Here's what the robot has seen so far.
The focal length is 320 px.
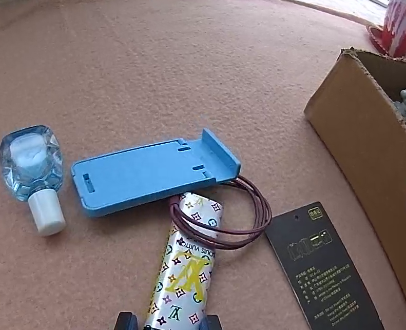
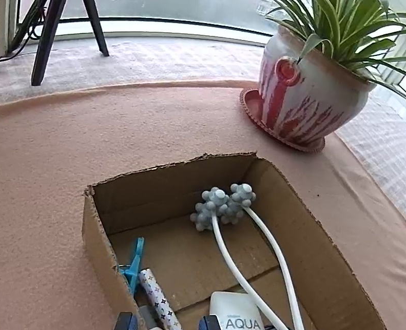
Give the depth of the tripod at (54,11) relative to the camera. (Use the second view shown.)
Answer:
337 mm, roughly.
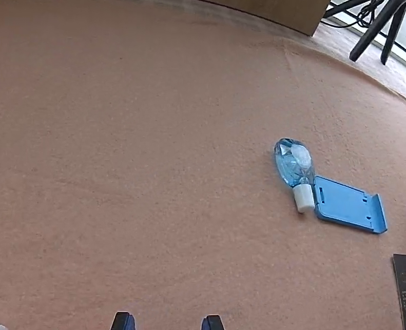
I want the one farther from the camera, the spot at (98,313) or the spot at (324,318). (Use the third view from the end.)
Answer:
Farther: the spot at (324,318)
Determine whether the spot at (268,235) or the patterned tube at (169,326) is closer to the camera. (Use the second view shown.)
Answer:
Pretty sure it's the patterned tube at (169,326).
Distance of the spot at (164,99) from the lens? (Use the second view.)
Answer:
Roughly 420 mm from the viewpoint.
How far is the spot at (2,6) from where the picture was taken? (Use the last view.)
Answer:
253 mm, roughly.
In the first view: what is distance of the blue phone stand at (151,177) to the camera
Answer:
148 mm, roughly.
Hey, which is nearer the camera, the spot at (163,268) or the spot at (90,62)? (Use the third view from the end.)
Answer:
Going with the spot at (163,268).
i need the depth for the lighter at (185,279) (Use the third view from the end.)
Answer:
Looks like 123 mm.
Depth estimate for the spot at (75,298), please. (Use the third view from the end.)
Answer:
The camera is 113 mm from the spot at (75,298).
